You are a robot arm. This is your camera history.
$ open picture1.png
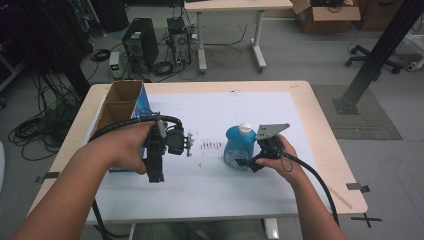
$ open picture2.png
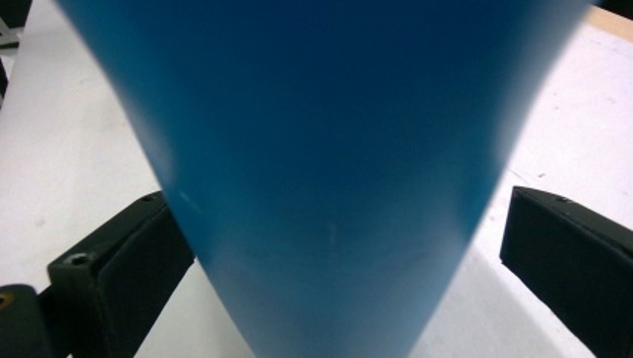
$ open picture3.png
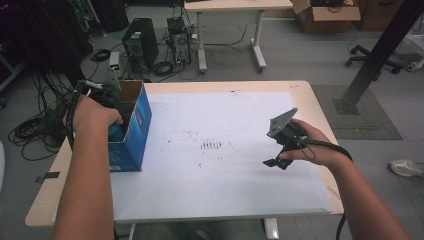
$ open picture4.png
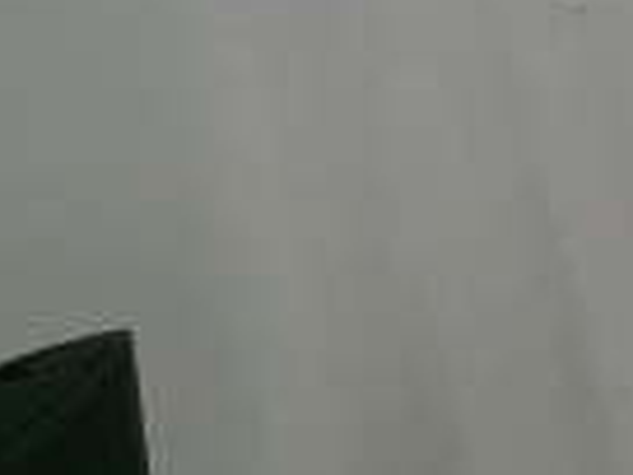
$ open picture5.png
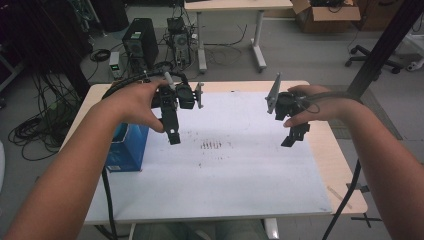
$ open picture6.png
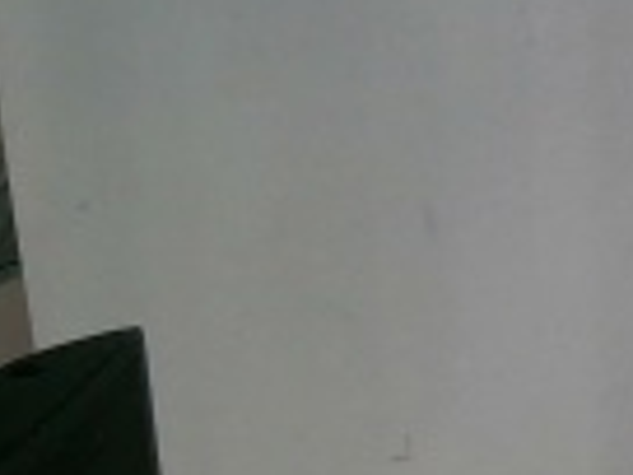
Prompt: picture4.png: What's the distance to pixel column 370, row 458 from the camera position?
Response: Pixel column 370, row 458 has a depth from the camera of 19.5 cm.

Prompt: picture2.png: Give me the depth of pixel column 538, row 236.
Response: From the lens, pixel column 538, row 236 is about 8.1 cm away.

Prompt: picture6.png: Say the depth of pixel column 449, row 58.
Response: The depth of pixel column 449, row 58 is 26.2 cm.

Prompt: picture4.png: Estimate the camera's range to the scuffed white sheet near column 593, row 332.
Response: The camera is separated from the scuffed white sheet near column 593, row 332 by 19.6 cm.

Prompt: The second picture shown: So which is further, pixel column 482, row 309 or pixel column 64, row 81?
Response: From the camera's viewpoint, the farther of pixel column 482, row 309 and pixel column 64, row 81 is pixel column 64, row 81.

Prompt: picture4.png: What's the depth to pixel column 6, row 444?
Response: The depth of pixel column 6, row 444 is 7.7 cm.

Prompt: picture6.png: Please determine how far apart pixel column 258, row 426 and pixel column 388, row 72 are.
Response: Going straight from pixel column 258, row 426 to pixel column 388, row 72 covers 10.2 cm.

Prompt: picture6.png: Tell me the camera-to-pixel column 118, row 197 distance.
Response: In camera coordinates, pixel column 118, row 197 has a depth of 28.8 cm.

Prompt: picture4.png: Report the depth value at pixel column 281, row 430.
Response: From the lens, pixel column 281, row 430 is about 19.8 cm away.

